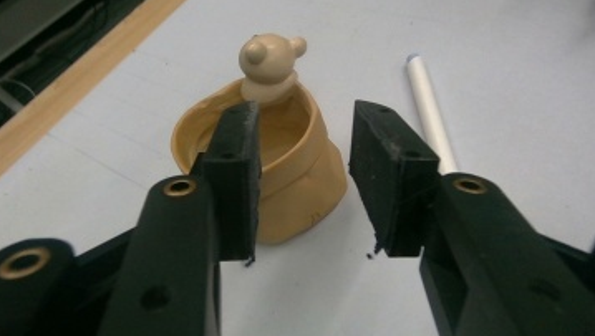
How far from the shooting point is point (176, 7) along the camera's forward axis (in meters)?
0.428

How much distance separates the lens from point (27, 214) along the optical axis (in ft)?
0.925

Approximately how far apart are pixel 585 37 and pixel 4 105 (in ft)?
5.617

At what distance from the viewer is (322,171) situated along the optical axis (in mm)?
194

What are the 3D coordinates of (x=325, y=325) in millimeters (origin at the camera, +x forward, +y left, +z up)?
(197, -15, -85)

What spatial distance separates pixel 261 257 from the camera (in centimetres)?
22.4

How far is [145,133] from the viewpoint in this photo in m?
0.305

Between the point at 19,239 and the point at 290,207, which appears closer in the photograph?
the point at 290,207

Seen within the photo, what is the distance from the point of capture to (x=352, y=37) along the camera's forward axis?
1.043ft

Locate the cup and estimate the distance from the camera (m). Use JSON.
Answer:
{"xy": [284, 163], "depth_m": 0.168}

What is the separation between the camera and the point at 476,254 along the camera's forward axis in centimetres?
6.2

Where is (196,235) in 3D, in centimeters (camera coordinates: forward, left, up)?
(6.3, 1.8, -1.2)

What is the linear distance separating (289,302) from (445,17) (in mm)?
265

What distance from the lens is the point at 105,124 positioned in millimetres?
321

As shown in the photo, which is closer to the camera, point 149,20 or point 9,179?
point 9,179

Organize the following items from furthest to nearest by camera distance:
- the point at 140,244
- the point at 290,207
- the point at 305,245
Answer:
the point at 305,245 > the point at 290,207 > the point at 140,244

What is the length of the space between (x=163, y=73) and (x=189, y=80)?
0.115 feet

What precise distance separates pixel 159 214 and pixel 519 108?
10.02 inches
